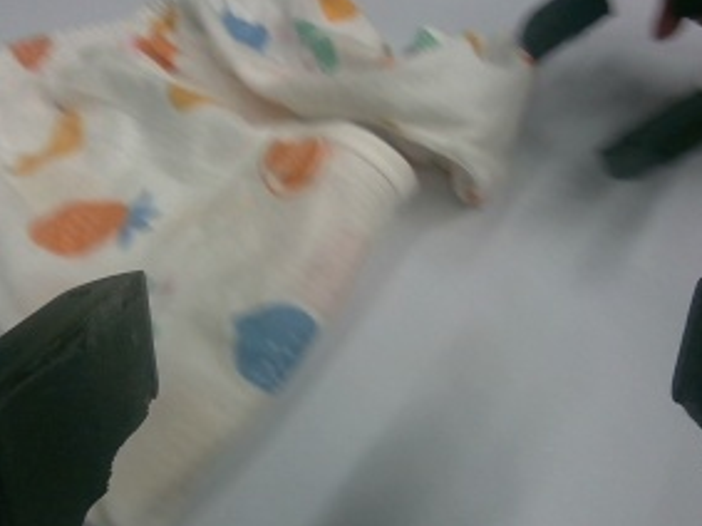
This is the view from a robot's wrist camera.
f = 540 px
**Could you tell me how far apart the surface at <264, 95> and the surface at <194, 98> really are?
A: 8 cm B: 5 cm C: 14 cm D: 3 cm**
D

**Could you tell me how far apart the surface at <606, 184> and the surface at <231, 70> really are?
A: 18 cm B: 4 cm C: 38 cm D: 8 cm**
A

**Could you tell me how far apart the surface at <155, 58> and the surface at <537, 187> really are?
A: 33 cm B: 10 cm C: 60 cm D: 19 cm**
D

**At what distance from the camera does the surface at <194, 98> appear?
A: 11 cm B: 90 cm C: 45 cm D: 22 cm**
D

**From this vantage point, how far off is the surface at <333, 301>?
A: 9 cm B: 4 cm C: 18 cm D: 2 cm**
C

